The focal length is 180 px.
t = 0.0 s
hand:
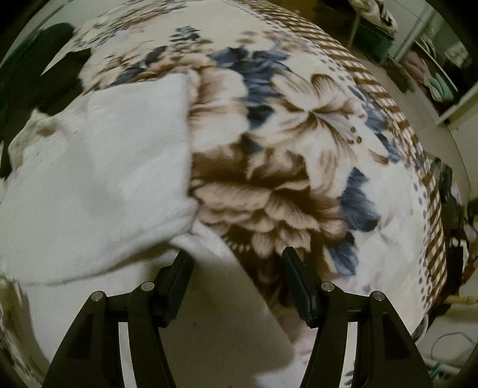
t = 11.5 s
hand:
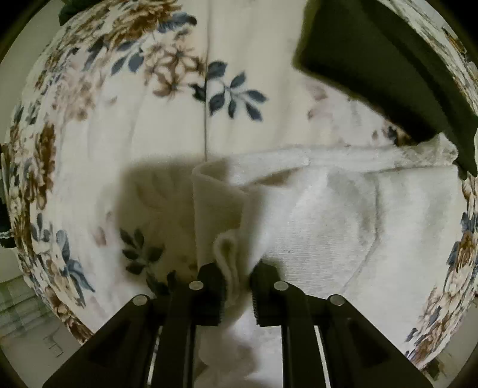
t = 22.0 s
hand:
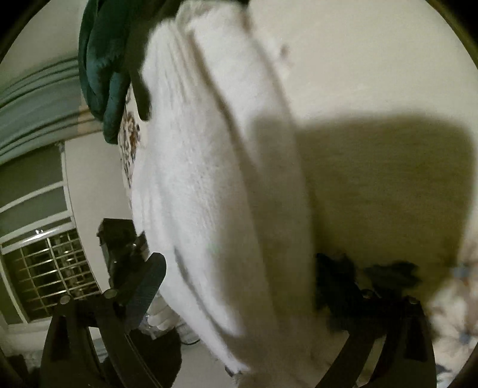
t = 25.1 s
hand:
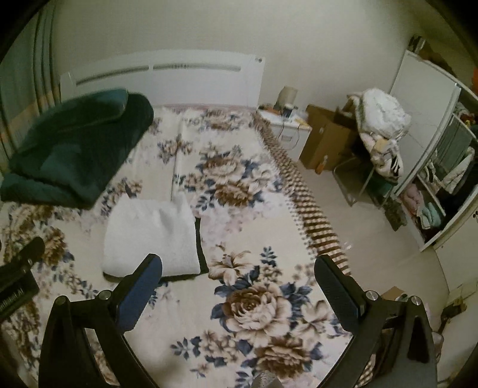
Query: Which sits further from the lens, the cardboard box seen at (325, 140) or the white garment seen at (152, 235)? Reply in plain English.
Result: The cardboard box, it's more distant.
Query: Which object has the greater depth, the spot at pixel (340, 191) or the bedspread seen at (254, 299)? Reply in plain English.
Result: The spot at pixel (340, 191), by depth.
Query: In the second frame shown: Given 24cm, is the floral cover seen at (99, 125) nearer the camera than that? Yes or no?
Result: yes
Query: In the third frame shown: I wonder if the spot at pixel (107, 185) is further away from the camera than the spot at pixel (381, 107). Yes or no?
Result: yes
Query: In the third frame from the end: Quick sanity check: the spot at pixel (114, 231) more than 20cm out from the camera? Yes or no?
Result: no
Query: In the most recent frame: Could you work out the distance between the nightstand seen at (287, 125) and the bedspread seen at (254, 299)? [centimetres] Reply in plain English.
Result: Approximately 132.6cm.
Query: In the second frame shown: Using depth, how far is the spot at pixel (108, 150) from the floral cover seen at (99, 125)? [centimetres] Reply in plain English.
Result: Best guess: 2.6cm.
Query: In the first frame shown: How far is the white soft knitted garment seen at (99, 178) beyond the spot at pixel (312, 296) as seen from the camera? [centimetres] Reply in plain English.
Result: Something like 5.5cm.
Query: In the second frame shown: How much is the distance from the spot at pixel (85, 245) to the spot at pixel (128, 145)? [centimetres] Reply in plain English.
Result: Best guess: 8.3cm.
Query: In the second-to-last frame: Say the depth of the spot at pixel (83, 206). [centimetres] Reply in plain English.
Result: About 99.6cm.
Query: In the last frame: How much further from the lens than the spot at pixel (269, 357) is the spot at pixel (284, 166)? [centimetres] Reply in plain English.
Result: That's about 53.1cm.
